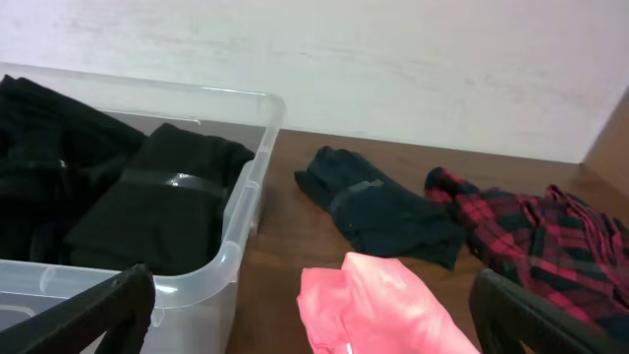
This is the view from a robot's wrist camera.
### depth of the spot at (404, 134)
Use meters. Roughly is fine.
I'd estimate 0.62 meters.

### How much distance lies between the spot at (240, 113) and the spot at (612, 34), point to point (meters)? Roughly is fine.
Estimated: 0.63 meters.

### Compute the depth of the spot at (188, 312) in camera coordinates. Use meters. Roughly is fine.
The camera is 0.18 meters from the spot at (188, 312).

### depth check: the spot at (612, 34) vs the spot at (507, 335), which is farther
The spot at (612, 34), I'd say.

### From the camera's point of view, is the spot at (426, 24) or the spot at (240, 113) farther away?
The farther one is the spot at (426, 24).

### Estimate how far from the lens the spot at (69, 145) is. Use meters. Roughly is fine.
Maybe 0.34 meters.

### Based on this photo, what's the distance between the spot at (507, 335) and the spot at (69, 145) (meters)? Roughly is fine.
That's roughly 0.41 meters.

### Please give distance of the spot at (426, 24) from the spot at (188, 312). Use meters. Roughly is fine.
It comes to 0.55 meters.

